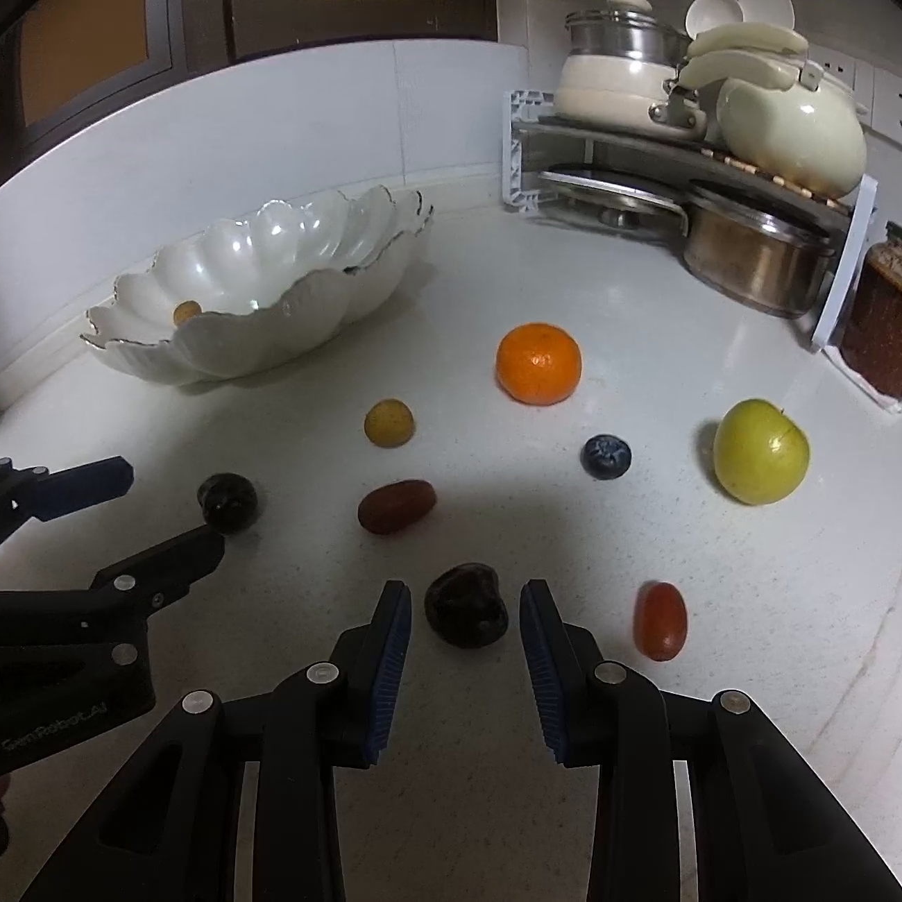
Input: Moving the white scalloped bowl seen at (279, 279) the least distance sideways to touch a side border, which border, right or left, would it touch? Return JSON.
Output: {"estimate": "left"}
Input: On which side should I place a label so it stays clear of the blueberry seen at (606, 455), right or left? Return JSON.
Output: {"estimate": "left"}
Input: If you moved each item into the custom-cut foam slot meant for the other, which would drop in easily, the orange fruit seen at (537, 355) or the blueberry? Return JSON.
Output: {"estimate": "the blueberry"}
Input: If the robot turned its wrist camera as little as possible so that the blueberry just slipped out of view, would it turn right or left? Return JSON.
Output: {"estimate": "left"}
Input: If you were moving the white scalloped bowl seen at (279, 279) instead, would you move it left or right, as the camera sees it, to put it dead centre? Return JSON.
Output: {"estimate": "right"}
